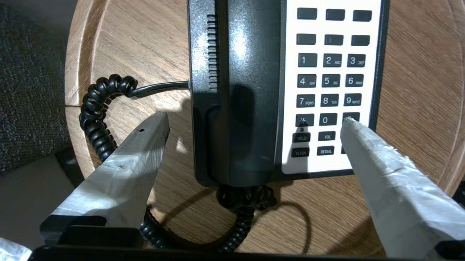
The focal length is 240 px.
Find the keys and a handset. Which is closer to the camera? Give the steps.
Keys: pixel (329, 81), depth ≈ 17.3 cm
Handset: pixel (250, 72), depth ≈ 14.0 cm
Depths: 14.0 < 17.3
Closer: handset
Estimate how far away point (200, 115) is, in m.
0.175
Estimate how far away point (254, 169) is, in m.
0.157
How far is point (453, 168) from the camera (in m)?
0.266
